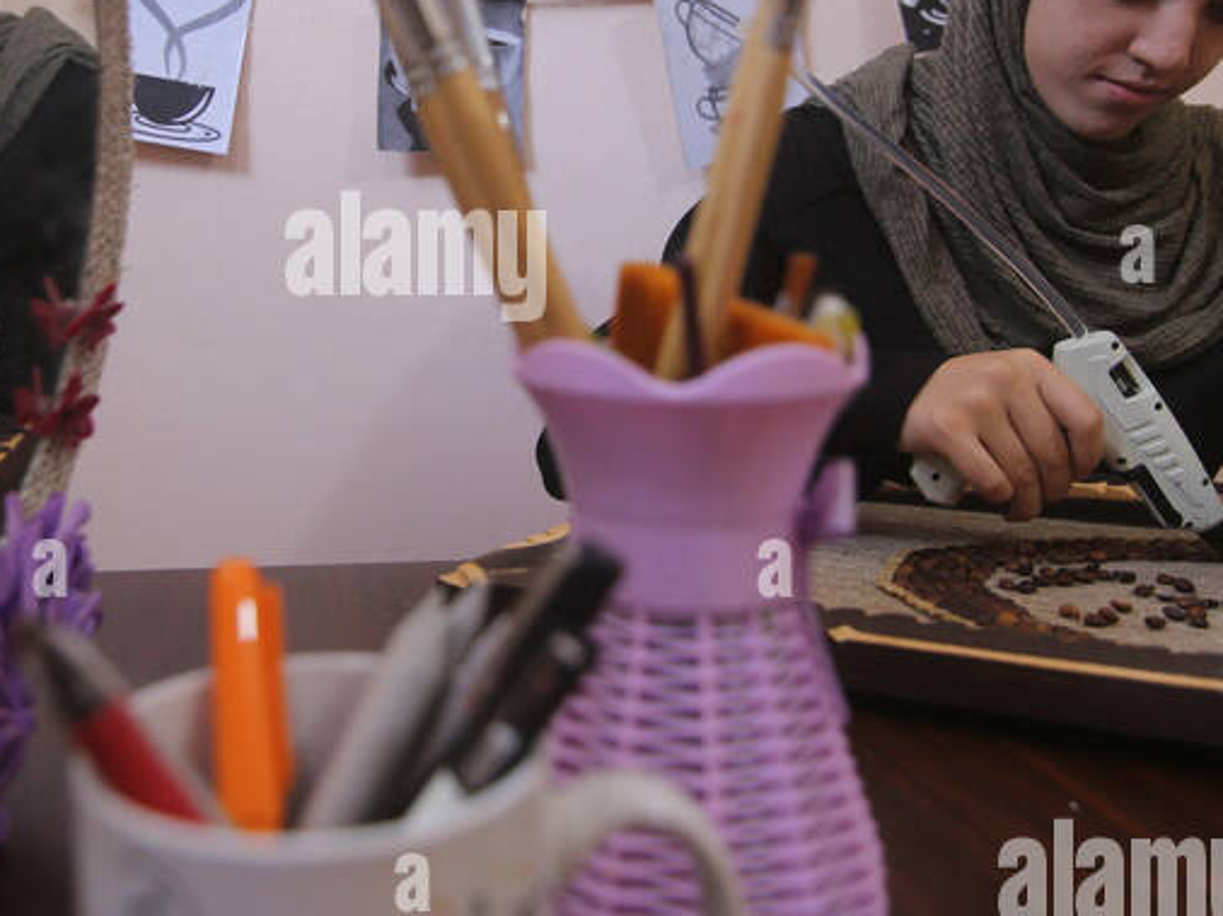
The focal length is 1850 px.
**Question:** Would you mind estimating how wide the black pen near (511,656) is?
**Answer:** Approximately 1 cm.

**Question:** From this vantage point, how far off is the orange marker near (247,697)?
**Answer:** Around 35 cm.

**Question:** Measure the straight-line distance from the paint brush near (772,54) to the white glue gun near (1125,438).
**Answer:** 43 cm

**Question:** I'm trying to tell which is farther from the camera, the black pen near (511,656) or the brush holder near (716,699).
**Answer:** That would be the brush holder.

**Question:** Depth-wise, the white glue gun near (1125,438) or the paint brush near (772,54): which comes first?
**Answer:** Closer: the paint brush

